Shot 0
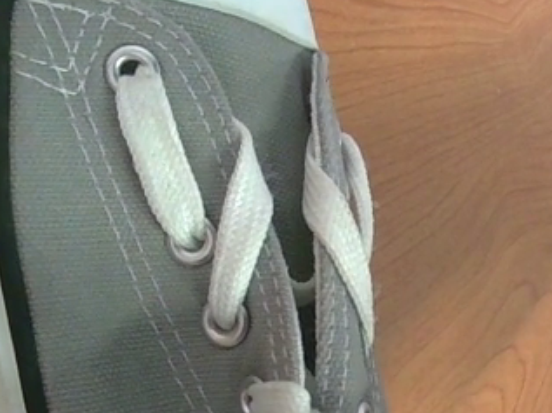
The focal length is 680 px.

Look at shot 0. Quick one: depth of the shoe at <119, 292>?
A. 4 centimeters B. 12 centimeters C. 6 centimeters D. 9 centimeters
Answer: B. 12 centimeters
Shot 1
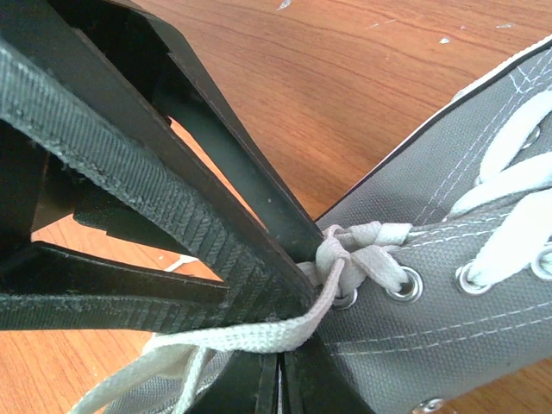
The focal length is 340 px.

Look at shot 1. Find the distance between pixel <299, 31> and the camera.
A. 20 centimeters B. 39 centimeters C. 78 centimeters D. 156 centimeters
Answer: A. 20 centimeters
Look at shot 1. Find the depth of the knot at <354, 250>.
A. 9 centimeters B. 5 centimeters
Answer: A. 9 centimeters
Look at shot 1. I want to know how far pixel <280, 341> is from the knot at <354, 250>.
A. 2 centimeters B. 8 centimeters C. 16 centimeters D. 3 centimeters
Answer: D. 3 centimeters
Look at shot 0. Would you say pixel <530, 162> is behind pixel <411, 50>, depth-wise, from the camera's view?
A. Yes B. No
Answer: A. Yes
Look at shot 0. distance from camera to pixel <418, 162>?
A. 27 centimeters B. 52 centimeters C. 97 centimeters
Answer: A. 27 centimeters
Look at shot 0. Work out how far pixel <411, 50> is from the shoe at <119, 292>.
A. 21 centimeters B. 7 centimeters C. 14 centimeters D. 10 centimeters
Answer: A. 21 centimeters
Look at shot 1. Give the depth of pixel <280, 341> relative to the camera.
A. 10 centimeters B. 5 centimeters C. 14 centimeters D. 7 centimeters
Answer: D. 7 centimeters
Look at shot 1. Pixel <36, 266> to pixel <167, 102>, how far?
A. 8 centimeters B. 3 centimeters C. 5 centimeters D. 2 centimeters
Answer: C. 5 centimeters
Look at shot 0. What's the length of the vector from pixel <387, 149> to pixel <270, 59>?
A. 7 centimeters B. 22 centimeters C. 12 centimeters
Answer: C. 12 centimeters
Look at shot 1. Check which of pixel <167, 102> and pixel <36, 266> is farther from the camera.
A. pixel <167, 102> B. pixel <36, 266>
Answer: A. pixel <167, 102>
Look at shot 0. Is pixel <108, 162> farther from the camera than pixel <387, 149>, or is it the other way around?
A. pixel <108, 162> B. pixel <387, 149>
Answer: B. pixel <387, 149>
